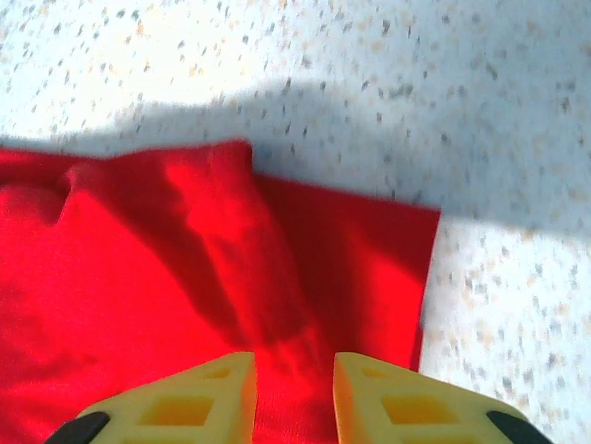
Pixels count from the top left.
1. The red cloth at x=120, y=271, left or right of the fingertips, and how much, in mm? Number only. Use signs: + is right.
-61
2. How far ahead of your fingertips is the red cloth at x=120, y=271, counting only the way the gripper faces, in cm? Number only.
4.8
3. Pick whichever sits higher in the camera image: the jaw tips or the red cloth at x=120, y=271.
the red cloth at x=120, y=271
